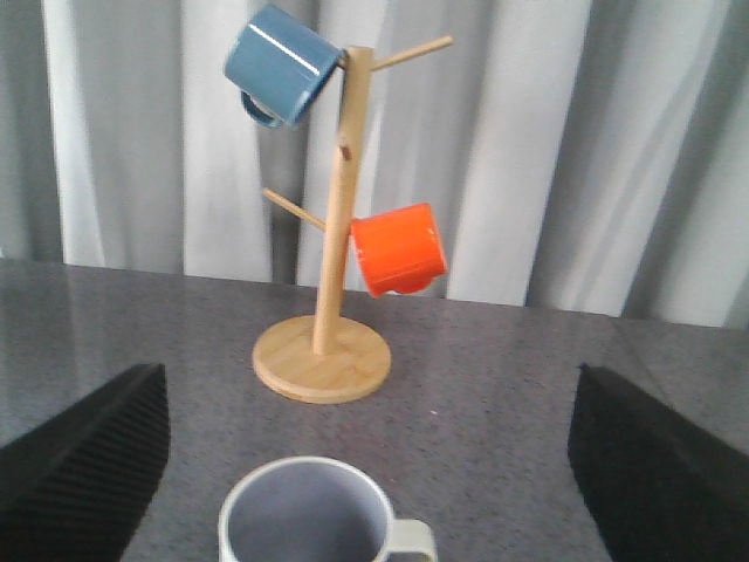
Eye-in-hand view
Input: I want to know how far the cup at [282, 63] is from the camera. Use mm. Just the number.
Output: 419
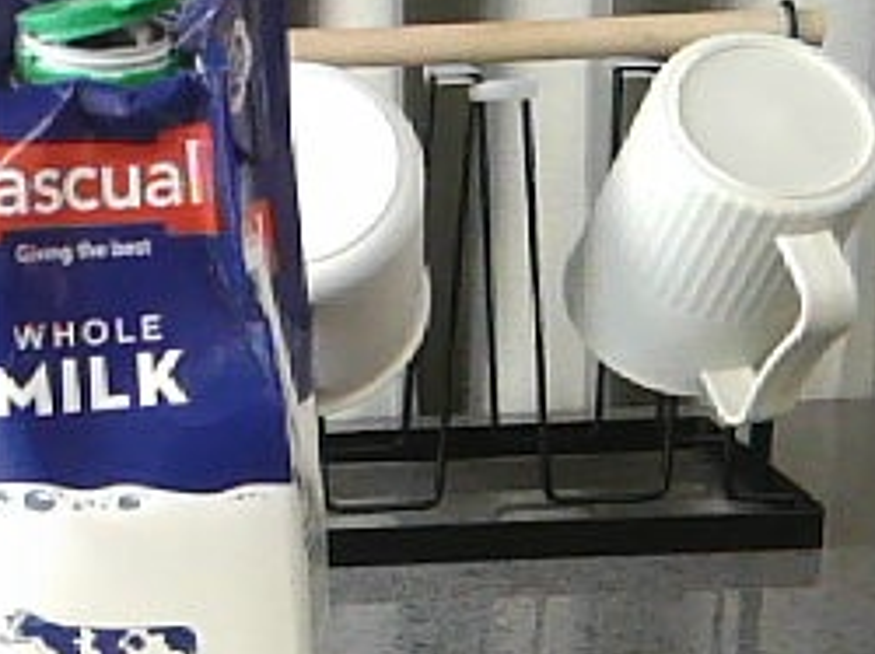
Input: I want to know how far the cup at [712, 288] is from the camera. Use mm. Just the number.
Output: 541
